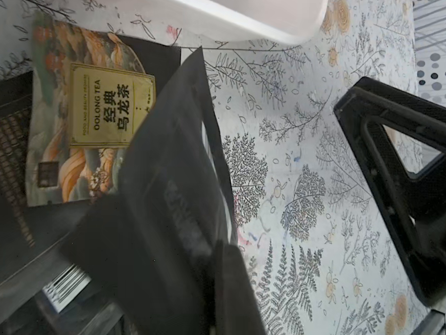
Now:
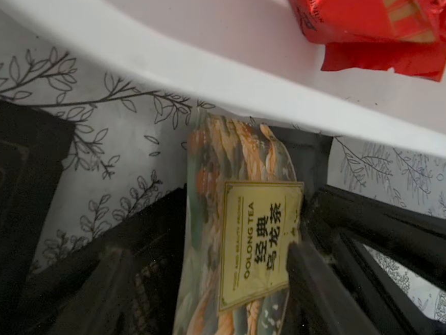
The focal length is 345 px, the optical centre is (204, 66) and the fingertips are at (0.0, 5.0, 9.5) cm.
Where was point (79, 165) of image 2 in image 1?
out of view
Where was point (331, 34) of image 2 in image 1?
out of view
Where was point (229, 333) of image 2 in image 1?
[81, 162]
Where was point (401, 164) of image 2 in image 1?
[255, 76]
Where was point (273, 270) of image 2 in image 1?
[125, 130]
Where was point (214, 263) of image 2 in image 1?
[63, 114]
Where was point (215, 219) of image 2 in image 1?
[63, 86]
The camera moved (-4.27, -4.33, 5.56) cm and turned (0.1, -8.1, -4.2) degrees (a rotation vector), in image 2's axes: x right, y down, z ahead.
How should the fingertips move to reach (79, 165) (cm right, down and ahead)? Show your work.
Match in image 1: out of view, so can't triangulate
Depth by eye ≈ 9.8 cm
Right of the camera ≈ -3.6 cm
Down from the camera ≈ 2.6 cm
Offset = (right, down, depth) - fingertips = (-3.6, 2.6, 9.8) - (0.0, 5.0, 9.5) = (-3.6, -2.4, 0.3) cm
Between the fingers? no
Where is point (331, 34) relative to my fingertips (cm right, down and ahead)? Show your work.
Match in image 1: out of view, so can't triangulate
Depth by eye ≈ 13.4 cm
Right of the camera = (x - centre x) · depth / focal length = (331 - 204) · 13.4 / 345 = 4.9 cm
Down from the camera = (y - centre y) · depth / focal length = (34 - 66) · 13.4 / 345 = -1.2 cm
Offset = (right, down, depth) - fingertips = (4.9, -1.2, 13.4) - (0.0, 5.0, 9.5) = (4.9, -6.2, 3.9) cm
Between the fingers? no
